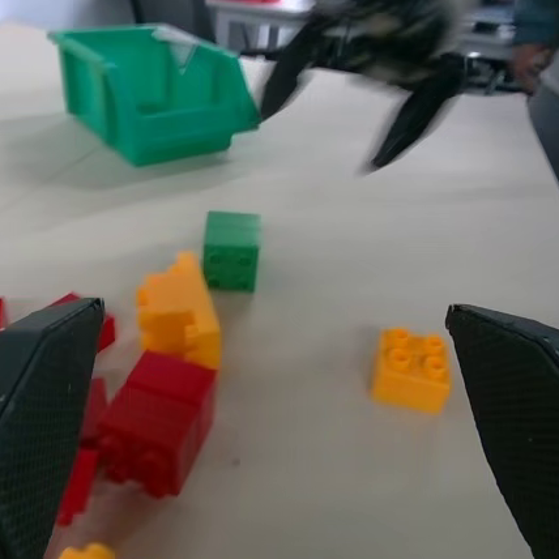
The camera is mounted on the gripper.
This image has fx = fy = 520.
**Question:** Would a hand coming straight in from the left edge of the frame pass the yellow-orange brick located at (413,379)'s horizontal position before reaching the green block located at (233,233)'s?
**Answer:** no

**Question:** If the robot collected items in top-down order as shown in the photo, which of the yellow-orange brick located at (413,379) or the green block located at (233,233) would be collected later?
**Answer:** the yellow-orange brick

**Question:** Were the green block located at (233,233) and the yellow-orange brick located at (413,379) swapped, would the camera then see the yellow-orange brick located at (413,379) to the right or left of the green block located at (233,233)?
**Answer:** left

